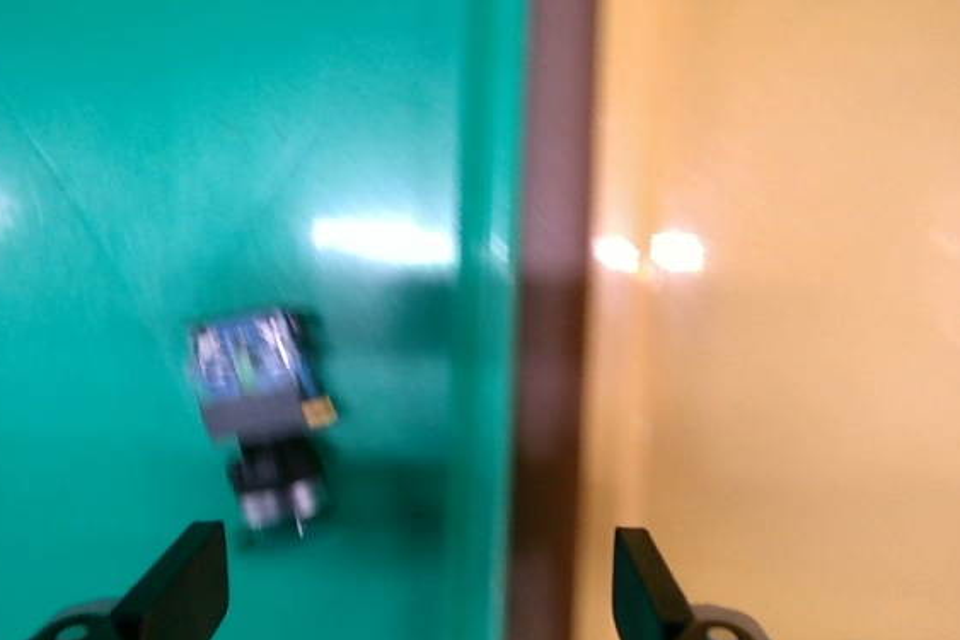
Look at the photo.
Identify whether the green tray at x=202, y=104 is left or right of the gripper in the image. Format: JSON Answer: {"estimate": "left"}
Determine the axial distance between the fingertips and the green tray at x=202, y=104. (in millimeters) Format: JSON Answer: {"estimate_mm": 92}
